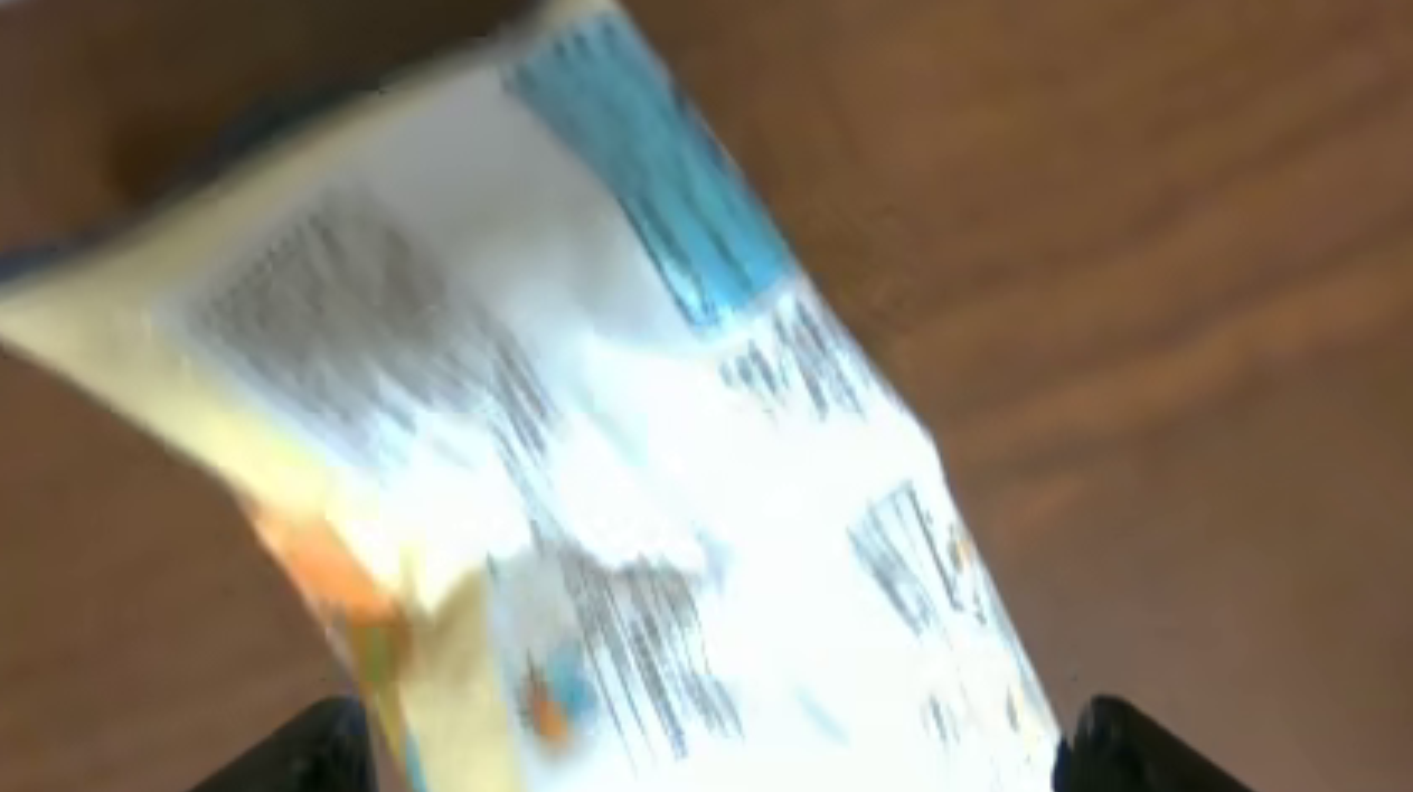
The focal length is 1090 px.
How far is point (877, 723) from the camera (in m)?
0.20
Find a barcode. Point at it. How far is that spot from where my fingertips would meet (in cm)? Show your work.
Where the fingertips would meet: pixel (697, 759), depth ≈ 9.5 cm
Barcode: pixel (333, 320), depth ≈ 18.0 cm
Ahead = object depth - fingertip depth = 18.0 - 9.5 = 8.5 cm
Right of the fingertips ≈ -6.1 cm
Down from the fingertips ≈ -4.3 cm
Distance = √(ahead² + right² + down²) = √(8.5² + (-6.1)² + (-4.3)²) = 11.3 cm
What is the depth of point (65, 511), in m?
0.22
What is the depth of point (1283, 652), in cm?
24.9
